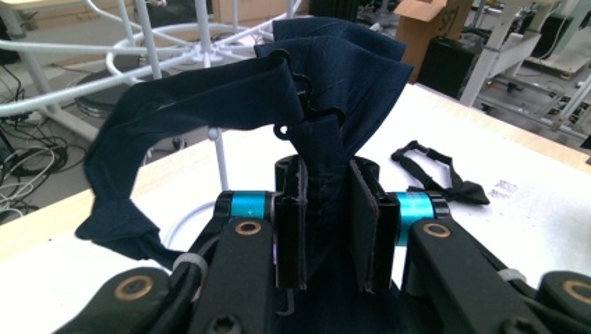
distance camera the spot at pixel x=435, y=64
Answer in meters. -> About 2.012 meters.
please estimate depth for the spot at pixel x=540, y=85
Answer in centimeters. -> The camera is 211.9 centimeters from the spot at pixel x=540, y=85.
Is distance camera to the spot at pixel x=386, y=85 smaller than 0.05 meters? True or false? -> False.
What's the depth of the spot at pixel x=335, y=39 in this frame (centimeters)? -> I'd estimate 8.4 centimeters.
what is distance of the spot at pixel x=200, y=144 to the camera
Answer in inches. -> Roughly 18.6 inches from the viewpoint.
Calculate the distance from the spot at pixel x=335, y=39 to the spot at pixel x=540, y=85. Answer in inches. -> Estimated: 106.9 inches.
